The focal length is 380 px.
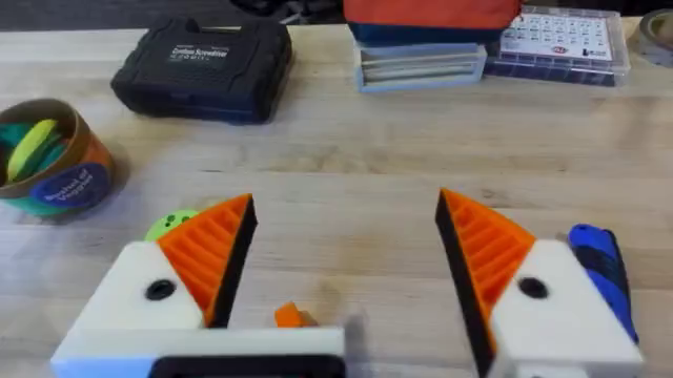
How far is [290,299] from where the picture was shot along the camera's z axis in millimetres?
425

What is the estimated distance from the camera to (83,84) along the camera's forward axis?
25.51 inches

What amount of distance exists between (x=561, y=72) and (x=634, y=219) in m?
0.226

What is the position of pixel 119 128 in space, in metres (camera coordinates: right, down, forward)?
(-0.338, -0.084, 0.586)

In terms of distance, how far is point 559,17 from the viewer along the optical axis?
1.882 ft

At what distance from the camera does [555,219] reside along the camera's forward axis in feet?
1.465

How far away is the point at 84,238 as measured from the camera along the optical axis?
48.8cm

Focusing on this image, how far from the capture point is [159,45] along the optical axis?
1.915 feet

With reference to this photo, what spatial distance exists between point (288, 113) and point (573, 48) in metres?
0.414

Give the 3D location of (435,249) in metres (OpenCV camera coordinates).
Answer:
(0.109, 0.076, 0.441)

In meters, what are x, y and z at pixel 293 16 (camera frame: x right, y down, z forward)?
(-0.191, -0.680, 1.562)

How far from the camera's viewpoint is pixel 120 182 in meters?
0.531

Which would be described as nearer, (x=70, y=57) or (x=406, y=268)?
(x=406, y=268)

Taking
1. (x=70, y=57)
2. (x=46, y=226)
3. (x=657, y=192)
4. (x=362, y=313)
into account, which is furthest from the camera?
(x=70, y=57)

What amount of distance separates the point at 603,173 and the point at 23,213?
2.467ft

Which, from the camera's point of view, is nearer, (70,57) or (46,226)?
(46,226)

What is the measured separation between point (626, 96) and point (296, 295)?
20.40 inches

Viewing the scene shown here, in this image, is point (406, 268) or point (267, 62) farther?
point (267, 62)

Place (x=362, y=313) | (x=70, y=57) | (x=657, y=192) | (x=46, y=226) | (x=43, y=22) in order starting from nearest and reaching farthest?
(x=362, y=313) → (x=657, y=192) → (x=46, y=226) → (x=70, y=57) → (x=43, y=22)

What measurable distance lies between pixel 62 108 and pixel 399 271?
0.466 metres

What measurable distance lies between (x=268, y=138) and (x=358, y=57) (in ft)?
0.564

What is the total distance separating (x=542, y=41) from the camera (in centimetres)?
55.1

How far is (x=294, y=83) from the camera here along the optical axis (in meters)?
0.604
